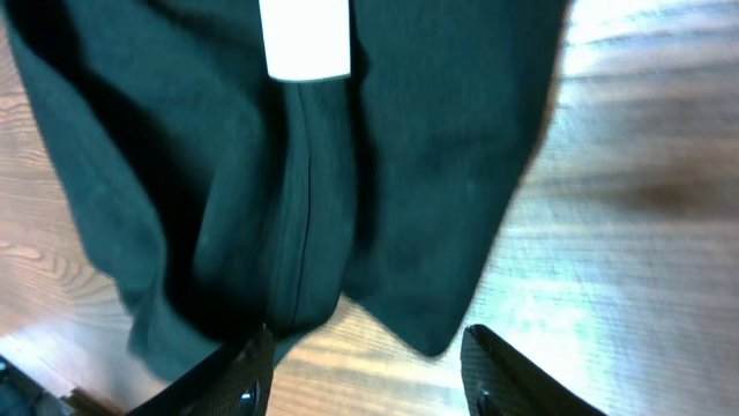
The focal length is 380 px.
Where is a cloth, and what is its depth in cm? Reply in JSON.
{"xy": [270, 194], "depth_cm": 12.3}
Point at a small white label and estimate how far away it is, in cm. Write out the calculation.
Location: (304, 23)
Edges: (265, 40), (349, 40)
Span in the image = 349 - 265 = 84 px
Physical span ~ 2.4 cm
Distance = focal length * physical span / span in the image = 380 * 2.4 / 84 = 10.9 cm
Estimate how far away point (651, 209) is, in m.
0.110
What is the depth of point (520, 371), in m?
0.067
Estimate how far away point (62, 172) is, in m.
0.146
